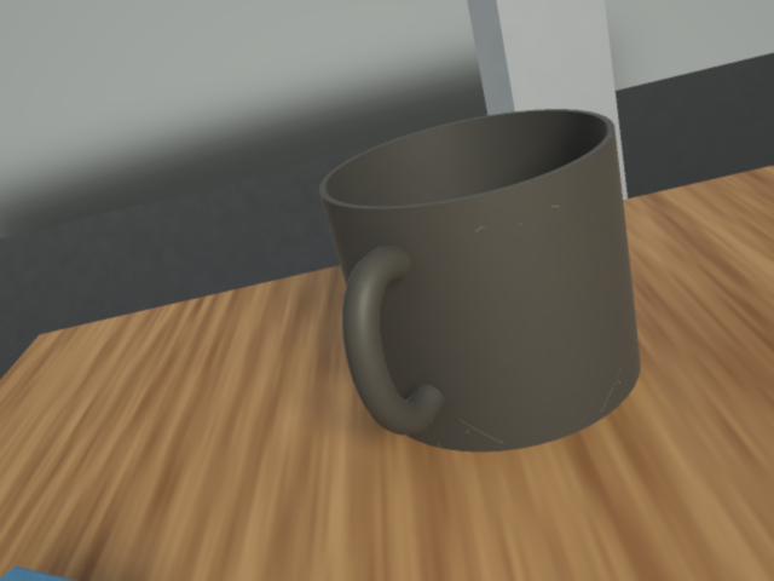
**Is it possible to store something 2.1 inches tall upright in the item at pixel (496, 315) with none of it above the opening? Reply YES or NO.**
YES

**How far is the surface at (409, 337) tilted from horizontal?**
90 deg

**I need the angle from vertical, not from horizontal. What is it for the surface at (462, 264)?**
0 deg

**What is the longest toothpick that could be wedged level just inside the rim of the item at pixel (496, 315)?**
3.5 inches

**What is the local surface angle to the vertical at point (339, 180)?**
0 deg

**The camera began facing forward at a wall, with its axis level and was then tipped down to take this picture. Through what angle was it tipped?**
23 deg

